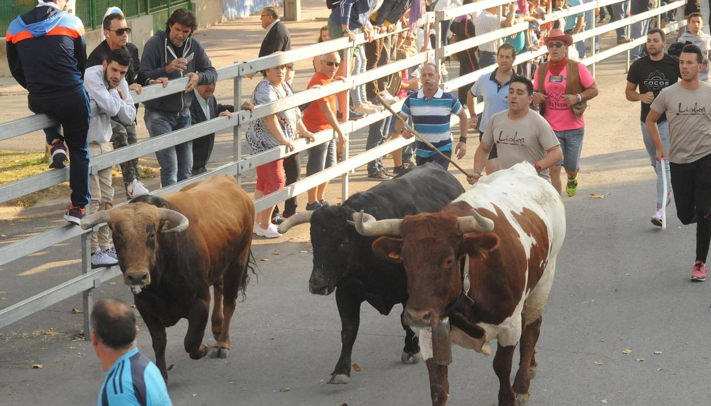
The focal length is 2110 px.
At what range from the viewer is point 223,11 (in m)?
57.4

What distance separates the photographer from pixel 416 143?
25.5 metres

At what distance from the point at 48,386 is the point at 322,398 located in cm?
202

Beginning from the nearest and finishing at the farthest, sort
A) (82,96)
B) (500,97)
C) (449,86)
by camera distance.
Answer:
1. (82,96)
2. (500,97)
3. (449,86)

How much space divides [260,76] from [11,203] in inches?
688

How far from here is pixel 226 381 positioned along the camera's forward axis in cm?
1558

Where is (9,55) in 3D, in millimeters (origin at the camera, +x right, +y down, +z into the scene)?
(-2606, -1111, 15922)

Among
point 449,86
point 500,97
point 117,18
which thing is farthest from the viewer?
point 449,86

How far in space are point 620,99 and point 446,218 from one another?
26.4 metres

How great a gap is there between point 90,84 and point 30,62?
1.41m

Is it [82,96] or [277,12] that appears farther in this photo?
[277,12]

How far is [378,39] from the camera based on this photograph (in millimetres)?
27428

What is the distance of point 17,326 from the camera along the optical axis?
58.6ft

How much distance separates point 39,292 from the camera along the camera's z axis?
19.2 metres

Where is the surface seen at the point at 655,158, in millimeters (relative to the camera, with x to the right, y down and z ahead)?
(3325, -488, 23402)

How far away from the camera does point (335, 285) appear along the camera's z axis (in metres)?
14.7

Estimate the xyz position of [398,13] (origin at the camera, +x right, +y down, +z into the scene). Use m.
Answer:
(0.60, -2.61, 29.10)

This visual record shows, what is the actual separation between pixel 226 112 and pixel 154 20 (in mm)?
29903

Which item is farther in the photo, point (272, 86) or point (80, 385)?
point (272, 86)

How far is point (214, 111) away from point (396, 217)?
6.24m

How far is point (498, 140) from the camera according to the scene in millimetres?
19312

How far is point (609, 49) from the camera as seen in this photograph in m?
47.1

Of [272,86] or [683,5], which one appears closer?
[272,86]
